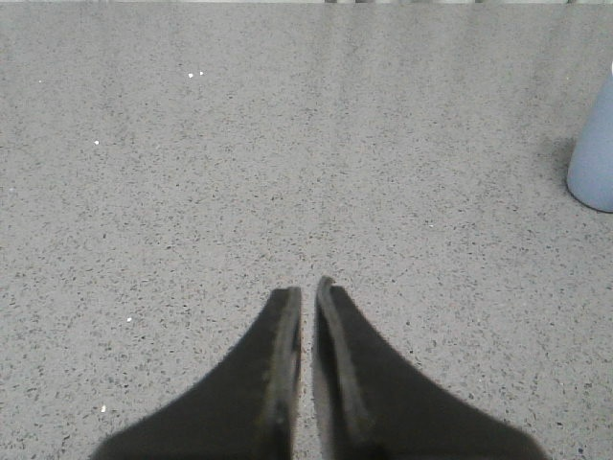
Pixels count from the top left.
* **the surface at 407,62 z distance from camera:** 538 mm
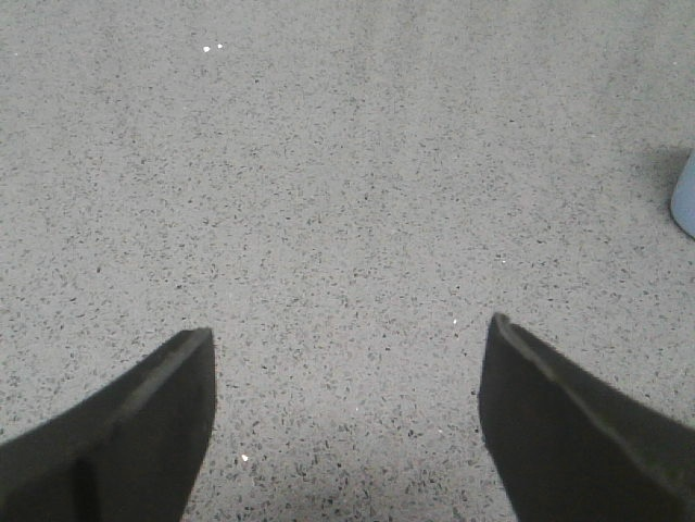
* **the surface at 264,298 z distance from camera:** 309 mm
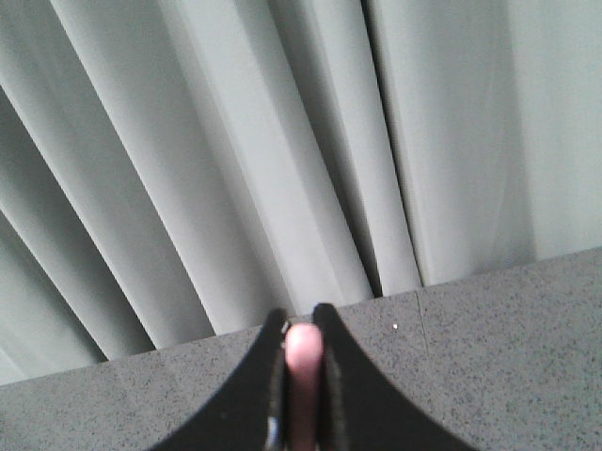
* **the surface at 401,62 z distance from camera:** 390 mm
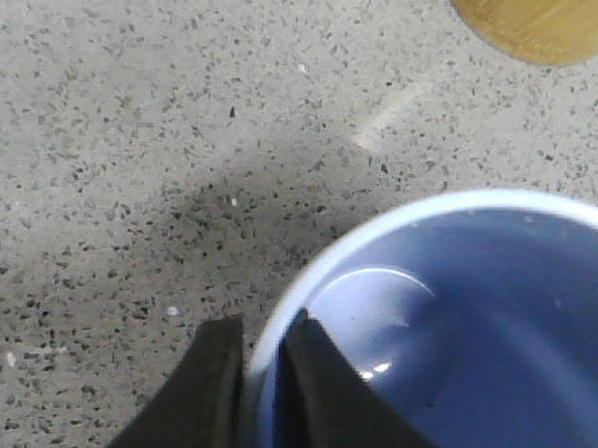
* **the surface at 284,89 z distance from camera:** 214 mm
